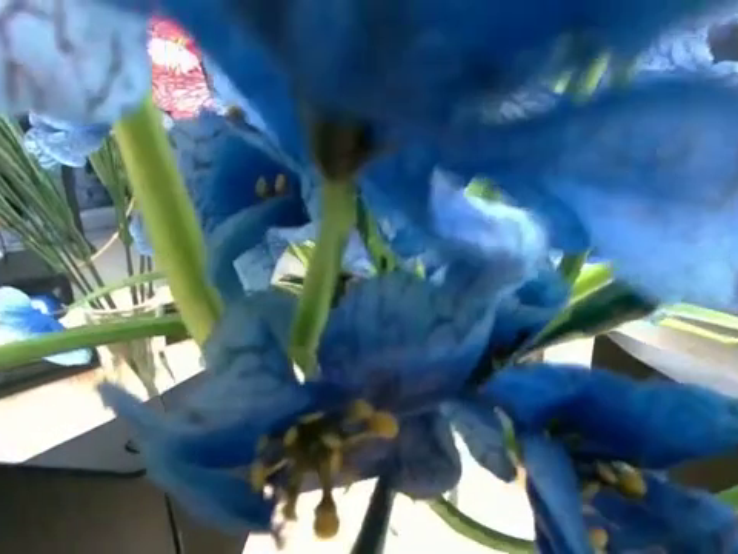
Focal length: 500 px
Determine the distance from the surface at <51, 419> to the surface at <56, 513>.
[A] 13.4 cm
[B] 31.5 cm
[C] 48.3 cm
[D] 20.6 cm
C
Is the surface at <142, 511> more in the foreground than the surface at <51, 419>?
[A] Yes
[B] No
A
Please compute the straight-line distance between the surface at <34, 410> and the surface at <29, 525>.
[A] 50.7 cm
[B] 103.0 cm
A
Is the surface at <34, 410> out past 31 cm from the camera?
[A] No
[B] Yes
B
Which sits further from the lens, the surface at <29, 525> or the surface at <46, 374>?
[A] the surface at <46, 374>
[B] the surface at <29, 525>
A
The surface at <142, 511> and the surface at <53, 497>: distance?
1.2 cm.
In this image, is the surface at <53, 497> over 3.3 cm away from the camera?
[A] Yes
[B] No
A
